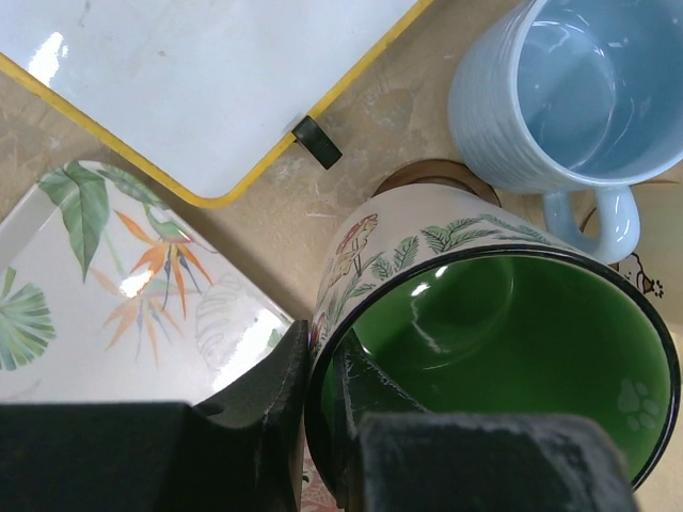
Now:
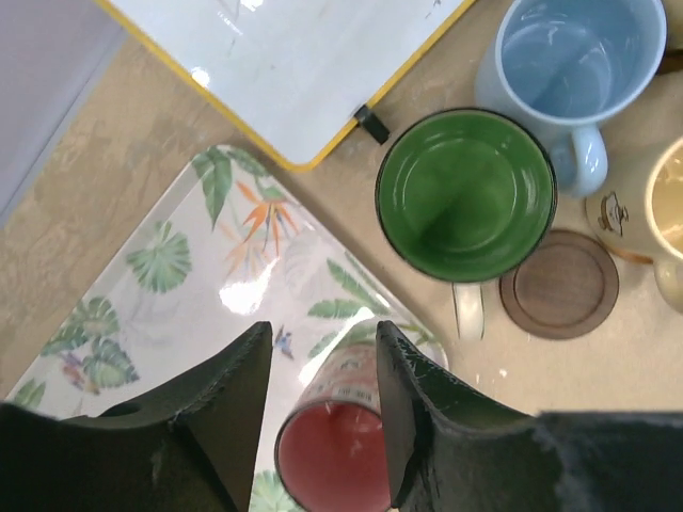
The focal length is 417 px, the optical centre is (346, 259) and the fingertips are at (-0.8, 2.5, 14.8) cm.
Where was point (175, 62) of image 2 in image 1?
out of view
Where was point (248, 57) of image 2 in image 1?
[117, 32]
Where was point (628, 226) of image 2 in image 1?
[659, 303]
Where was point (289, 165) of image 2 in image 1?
[196, 200]
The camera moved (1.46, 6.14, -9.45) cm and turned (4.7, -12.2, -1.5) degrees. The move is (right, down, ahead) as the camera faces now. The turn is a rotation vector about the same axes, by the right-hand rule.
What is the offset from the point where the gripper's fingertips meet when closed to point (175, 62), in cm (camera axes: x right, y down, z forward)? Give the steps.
Same point in image 1: out of view, so can't triangulate
Depth ≈ 28.7 cm
Right of the camera ≈ -12.0 cm
Down from the camera ≈ -13.8 cm
From the fingertips = (right, down, depth) − fingertips = (-12.0, -13.8, 28.7) − (-0.8, 2.5, 14.8) = (-11.2, -16.3, 13.9) cm
Between the fingers? no
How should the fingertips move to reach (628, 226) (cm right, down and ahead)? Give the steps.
Same point in image 1: (659, 303)
Lens distortion: small
With the camera's turn undone = (659, 303) rotated by (-4.7, 12.2, 1.5) degrees = (832, 364)
Shift in x = 832 − 628 = 204 px
Pixels from centre = 832 − 346 = 486 px
Depth = (focal length × move right − pixels from centre × move ahead) / shift = (417 × 1.46 − 486 × (-9.45)) / 204 = (608.82 − (-4592.7)) / 204 = 5201.52 / 204 = 25.5 cm
Right of the camera ≈ 17.5 cm
Down from the camera ≈ -2.0 cm
From the fingertips = (right, down, depth) − fingertips = (17.5, -2.0, 25.5) − (-0.8, 2.5, 14.8) = (18.3, -4.5, 10.7) cm
Between the fingers? no
